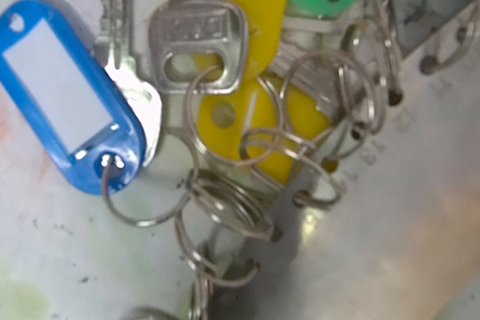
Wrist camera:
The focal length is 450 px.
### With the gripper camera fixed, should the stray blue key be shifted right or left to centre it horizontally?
right

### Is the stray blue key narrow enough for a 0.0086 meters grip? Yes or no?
No.

